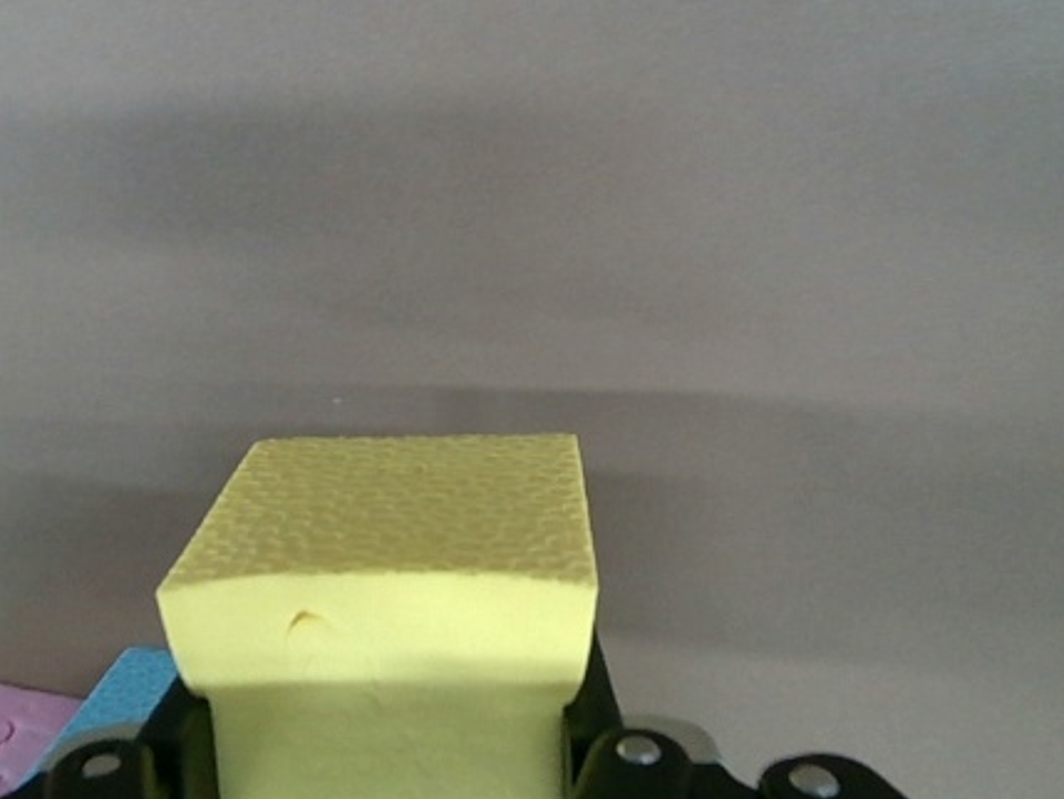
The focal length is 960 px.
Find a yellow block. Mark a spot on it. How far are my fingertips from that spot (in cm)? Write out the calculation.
Where the fingertips would meet: at (399, 666), depth ≈ 16.4 cm
Yellow block: at (375, 609), depth ≈ 12.6 cm
Forward = object depth - fingertip depth = 12.6 - 16.4 = -3.8 cm
Right of the fingertips ≈ -0.1 cm
Down from the fingertips ≈ -2.1 cm
Total distance = √(forward² + right² + down²) = √((-3.8)² + (-0.1)² + (-2.1)²) = 4.3 cm
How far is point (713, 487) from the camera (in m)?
0.223
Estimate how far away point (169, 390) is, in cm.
24.2
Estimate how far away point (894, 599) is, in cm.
22.4
